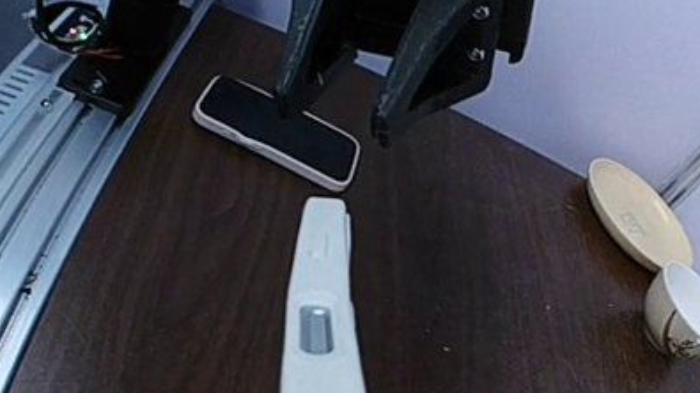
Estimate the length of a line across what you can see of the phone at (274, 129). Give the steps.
Real span ≈ 15.2 cm
Endpoints: (203, 94), (355, 170)
Apparent span = sqrt((355 - 203)^2 + (170 - 94)^2) = 170 px
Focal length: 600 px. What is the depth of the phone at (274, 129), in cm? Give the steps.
Depth = focal length * real span / apparent span = 600 * 15.2 / 170 = 53.6 cm
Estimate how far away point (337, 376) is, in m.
0.083
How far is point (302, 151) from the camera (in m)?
0.522
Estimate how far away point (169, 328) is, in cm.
37.1
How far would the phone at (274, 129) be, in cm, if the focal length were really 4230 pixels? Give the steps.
Depth = focal length * real span / apparent span = 4230 * 15.2 / 170 = 378.2 cm
